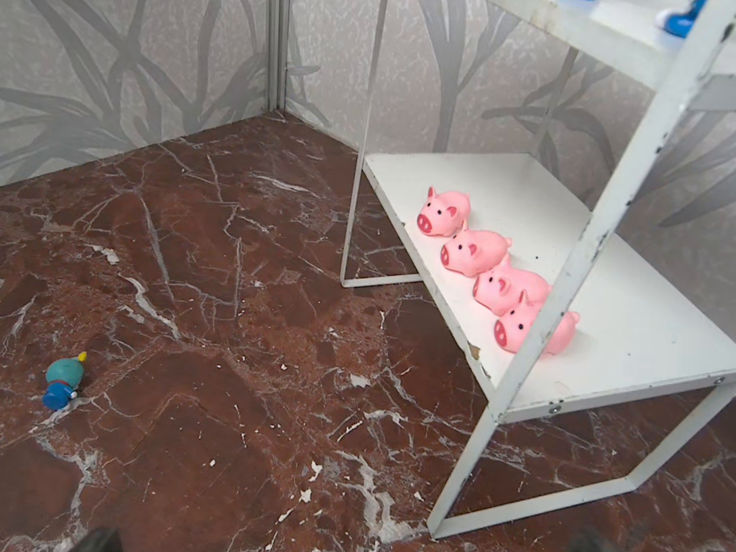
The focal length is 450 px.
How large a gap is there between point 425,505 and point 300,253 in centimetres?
33.4

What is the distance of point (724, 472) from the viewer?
0.46m

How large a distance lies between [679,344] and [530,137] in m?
0.43

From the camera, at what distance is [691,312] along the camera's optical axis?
0.36 metres

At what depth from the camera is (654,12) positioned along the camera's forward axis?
0.760 ft

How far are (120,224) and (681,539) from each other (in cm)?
68.0

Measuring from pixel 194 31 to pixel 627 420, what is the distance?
0.84 m

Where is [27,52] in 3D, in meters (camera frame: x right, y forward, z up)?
(-0.481, 0.616, 0.295)

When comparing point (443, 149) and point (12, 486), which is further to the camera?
point (443, 149)

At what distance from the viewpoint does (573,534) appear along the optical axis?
1.272ft

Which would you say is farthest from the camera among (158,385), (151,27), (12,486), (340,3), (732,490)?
(340,3)

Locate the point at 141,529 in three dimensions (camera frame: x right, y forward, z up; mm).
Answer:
(-171, 328, -179)

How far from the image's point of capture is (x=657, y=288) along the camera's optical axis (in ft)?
1.22

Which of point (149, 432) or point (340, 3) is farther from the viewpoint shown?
point (340, 3)

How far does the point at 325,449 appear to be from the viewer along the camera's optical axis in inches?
15.83

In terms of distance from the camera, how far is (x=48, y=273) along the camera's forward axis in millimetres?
502

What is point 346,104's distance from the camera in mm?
880

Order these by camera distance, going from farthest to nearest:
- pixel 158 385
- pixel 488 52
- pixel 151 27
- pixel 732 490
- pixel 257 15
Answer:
pixel 257 15 → pixel 151 27 → pixel 488 52 → pixel 732 490 → pixel 158 385

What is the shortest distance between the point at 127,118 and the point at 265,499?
2.210 ft

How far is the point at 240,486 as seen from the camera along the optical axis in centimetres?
36.5

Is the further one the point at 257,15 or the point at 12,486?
the point at 257,15

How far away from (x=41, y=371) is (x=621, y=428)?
1.878ft

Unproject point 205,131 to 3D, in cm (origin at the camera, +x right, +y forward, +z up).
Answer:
(-29.8, 81.7, 24.6)
